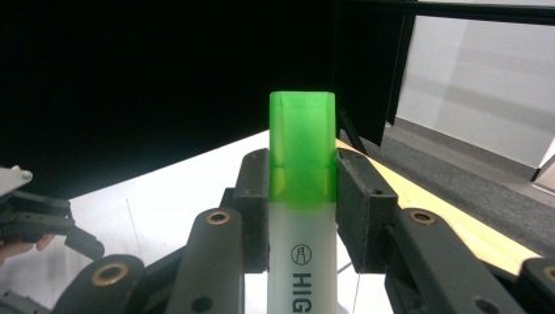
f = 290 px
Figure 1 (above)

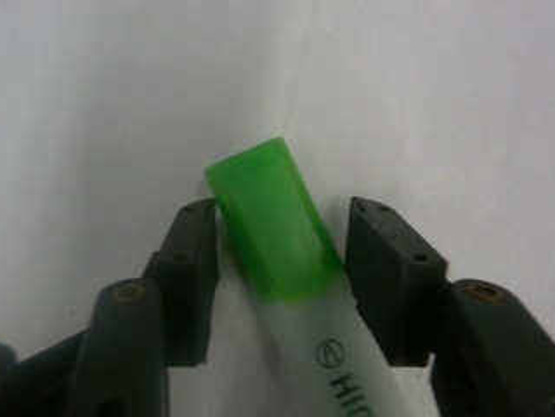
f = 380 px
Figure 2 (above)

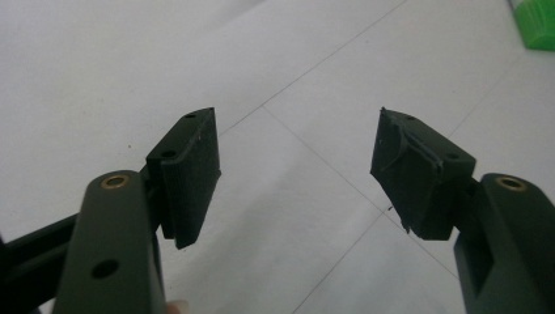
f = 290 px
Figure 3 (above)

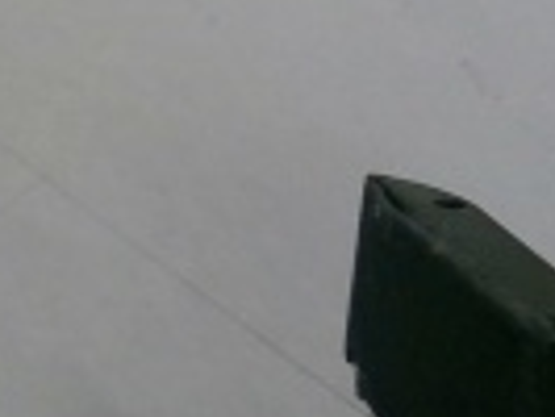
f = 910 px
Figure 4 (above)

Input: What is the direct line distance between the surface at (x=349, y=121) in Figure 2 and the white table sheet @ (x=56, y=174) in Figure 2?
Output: approx 8.8 centimetres
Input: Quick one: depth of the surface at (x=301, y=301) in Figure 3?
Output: 12.6 centimetres or so.
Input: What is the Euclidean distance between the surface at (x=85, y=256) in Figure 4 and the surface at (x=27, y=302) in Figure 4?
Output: Looks like 1.4 centimetres.
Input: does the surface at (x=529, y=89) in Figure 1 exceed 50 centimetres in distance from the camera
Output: yes
